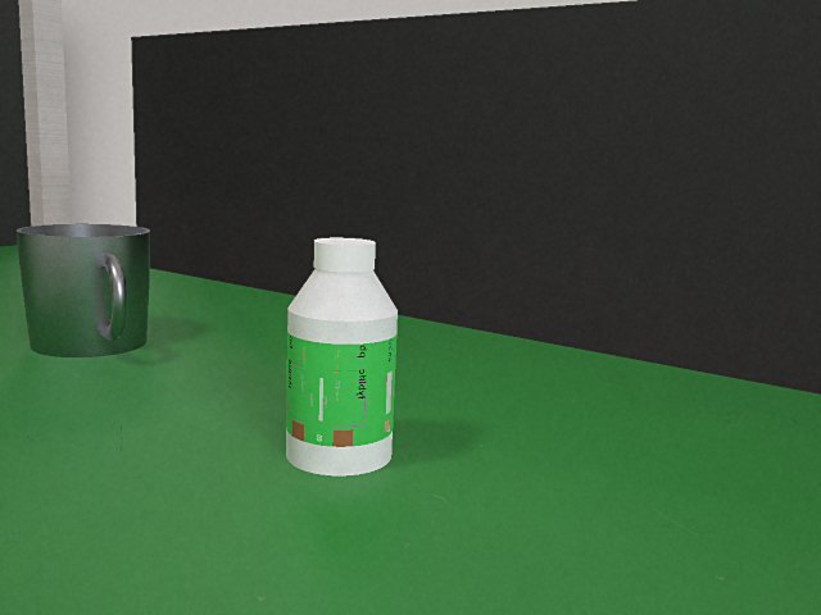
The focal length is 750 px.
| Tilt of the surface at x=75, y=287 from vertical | 3 degrees |
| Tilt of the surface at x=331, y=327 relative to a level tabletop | 89 degrees |
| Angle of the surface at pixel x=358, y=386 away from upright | 0 degrees |
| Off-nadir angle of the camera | 78 degrees |
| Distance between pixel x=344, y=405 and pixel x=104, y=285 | 26.6 centimetres |
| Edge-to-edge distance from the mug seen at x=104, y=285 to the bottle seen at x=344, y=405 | 17.5 centimetres |
